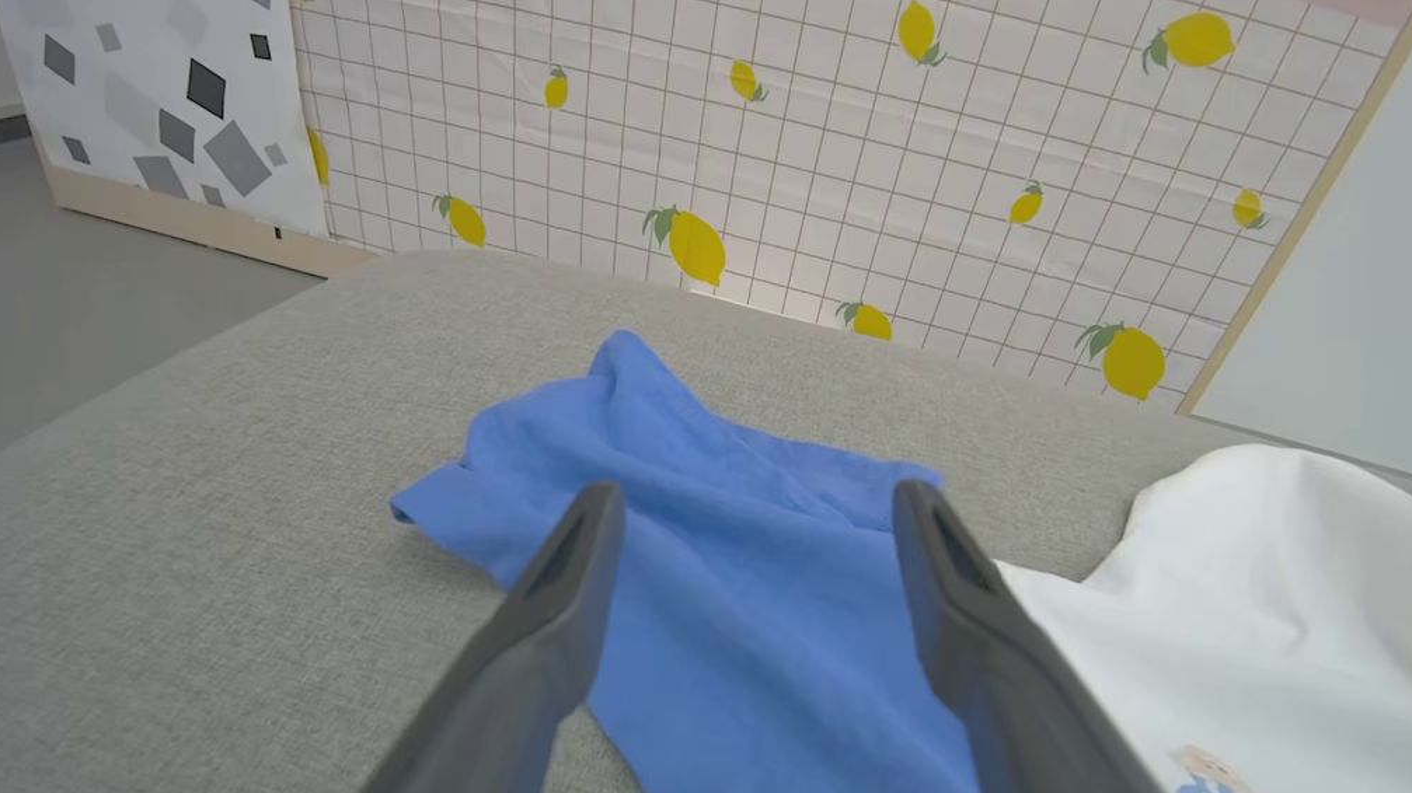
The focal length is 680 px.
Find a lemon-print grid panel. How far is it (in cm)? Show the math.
Position in the image: (818, 146)
Opposite edges: (291, 12), (1304, 214)
Apparent span = sqrt((1304 - 291)^2 + (214 - 12)^2) = 1033 px
True span ≈ 124.0 cm
Distance = focal length * true span / apparent span = 680 * 124.0 / 1033 = 81.6 cm
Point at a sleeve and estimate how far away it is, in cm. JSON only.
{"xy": [732, 537], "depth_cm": 21.3}
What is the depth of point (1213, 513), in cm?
28.1
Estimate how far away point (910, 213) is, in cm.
82.8
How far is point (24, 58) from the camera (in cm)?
95.8
